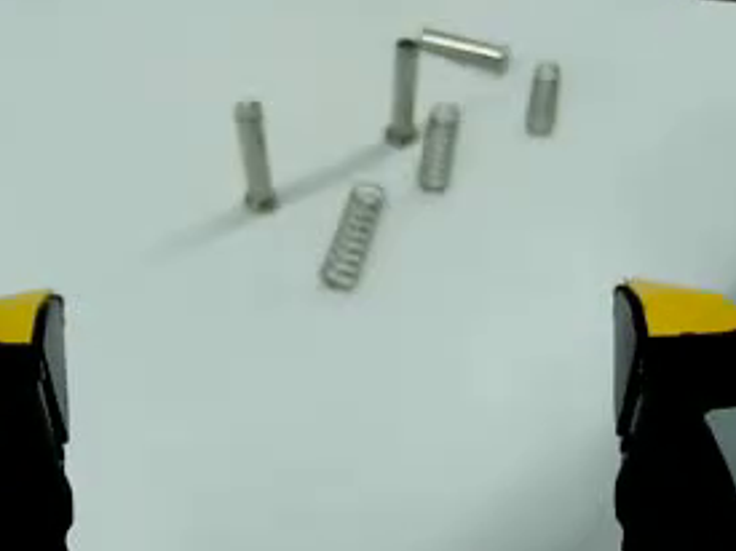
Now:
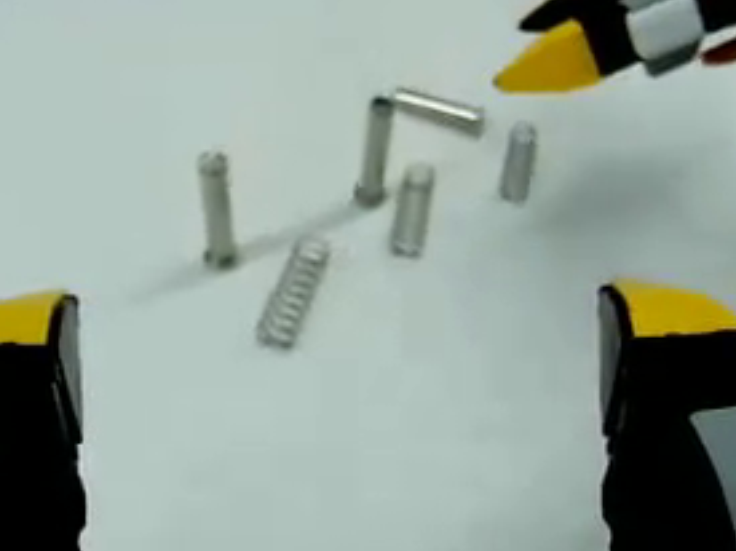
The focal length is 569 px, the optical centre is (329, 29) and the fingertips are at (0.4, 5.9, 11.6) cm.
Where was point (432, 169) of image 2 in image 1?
[457, 107]
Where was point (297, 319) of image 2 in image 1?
[358, 258]
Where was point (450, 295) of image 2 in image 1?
[478, 231]
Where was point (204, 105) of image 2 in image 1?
[236, 56]
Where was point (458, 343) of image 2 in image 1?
[488, 276]
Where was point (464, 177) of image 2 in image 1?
[489, 113]
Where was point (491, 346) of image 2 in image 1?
[519, 279]
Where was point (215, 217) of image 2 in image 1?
[253, 163]
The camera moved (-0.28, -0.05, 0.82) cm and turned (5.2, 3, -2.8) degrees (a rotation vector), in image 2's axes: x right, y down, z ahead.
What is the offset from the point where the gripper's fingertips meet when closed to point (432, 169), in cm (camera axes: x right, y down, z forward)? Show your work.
In image 1: (457, 107)
Lens distortion: small
Corrected for the turn = (457, 107) rotated by (-5.2, -3, 2.8) degrees = (423, 165)
Parallax in x = 423 - 432 = -9 px, too small to triangulate
Depth ≈ 28.4 cm
Right of the camera ≈ 5.3 cm
Down from the camera ≈ 7.2 cm
From the fingertips = (right, down, depth) - fingertips = (5.3, 7.2, 28.4) - (0.4, 5.9, 11.6) = (4.9, 1.3, 16.8) cm
Would the fingertips close on that exact spot? no
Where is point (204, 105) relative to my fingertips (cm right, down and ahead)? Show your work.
In image 1: (236, 56)
Lens distortion: small
Corrected for the turn = (236, 56) rotated by (-5.2, -3, 2.8) degrees = (202, 103)
Parallax in x = 202 - 204 = -2 px, too small to triangulate
Depth ≈ 33.9 cm
Right of the camera ≈ -7.6 cm
Down from the camera ≈ 4.6 cm
From the fingertips = (right, down, depth) - fingertips = (-7.6, 4.6, 33.9) - (0.4, 5.9, 11.6) = (-8.0, -1.3, 22.3) cm
Would the fingertips close on that exact spot? no
